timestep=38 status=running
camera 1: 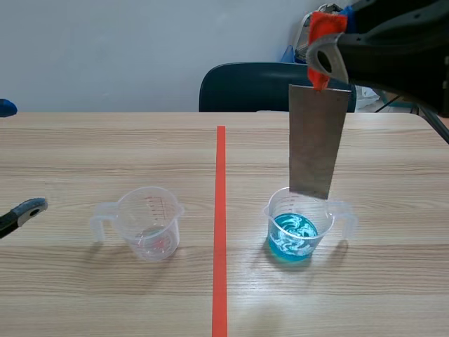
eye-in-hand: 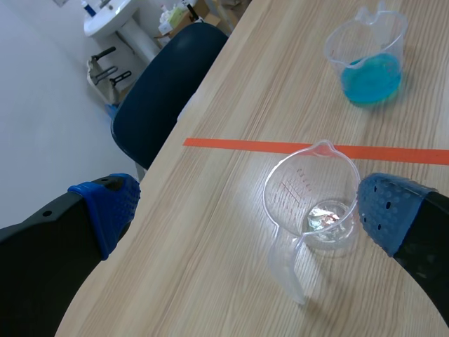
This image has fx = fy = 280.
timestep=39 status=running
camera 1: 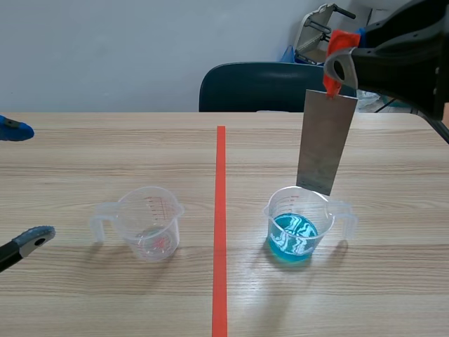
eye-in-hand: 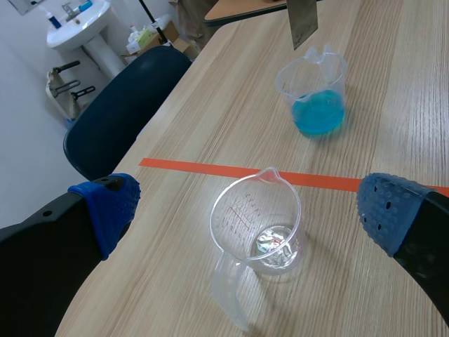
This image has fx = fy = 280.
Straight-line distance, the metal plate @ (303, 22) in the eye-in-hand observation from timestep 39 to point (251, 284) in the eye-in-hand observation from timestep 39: three hundred four millimetres.
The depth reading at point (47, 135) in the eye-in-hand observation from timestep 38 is one thousand two hundred fourteen millimetres.
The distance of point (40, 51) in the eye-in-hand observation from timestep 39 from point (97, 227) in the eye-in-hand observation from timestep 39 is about two thousand six hundred ninety-five millimetres.
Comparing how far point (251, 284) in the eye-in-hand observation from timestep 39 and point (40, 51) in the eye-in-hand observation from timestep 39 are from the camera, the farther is point (40, 51) in the eye-in-hand observation from timestep 39.
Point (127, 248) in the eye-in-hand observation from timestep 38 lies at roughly four hundred eighty-three millimetres from the camera.
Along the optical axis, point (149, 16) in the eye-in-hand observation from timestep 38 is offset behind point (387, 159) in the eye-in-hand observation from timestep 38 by one thousand nine hundred seventy-six millimetres.
